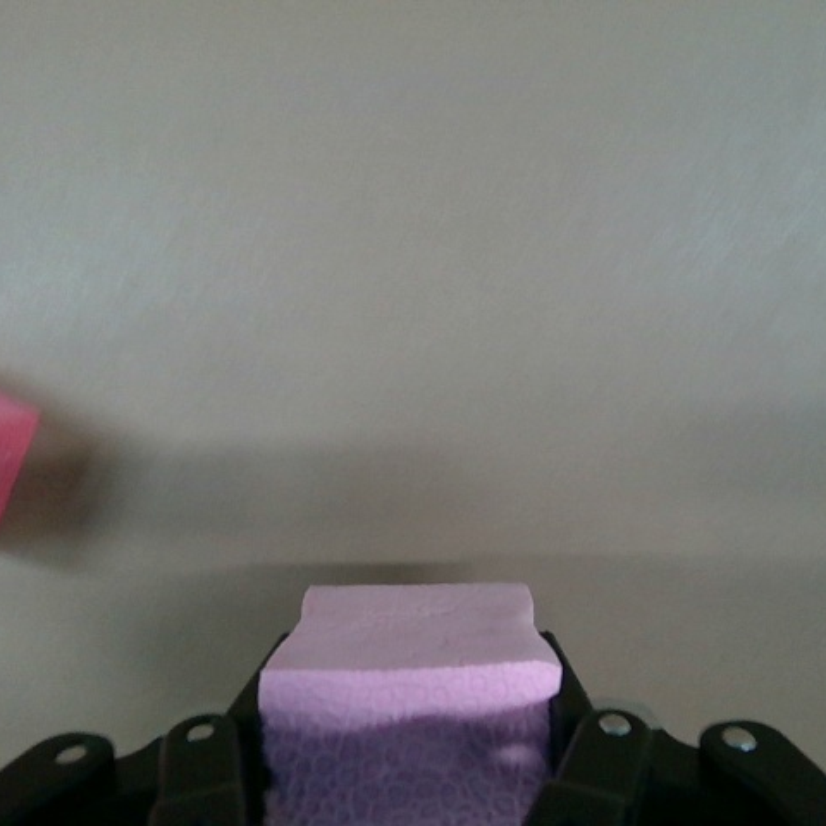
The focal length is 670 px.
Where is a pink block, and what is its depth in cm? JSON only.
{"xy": [403, 697], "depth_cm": 11.6}
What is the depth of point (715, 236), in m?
0.228
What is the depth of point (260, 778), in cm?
12.4
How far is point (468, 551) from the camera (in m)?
0.245
